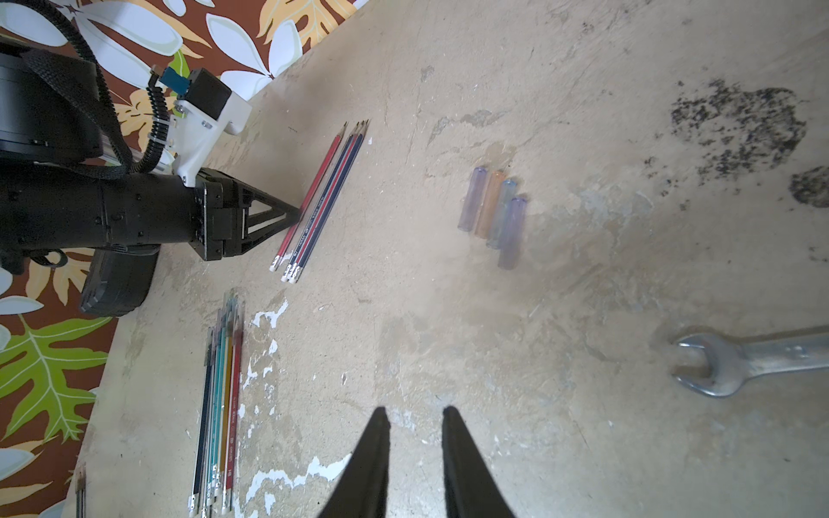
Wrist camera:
Is the wrench positioned less than 6 cm from the arm's fingertips? Return JSON.
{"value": false}
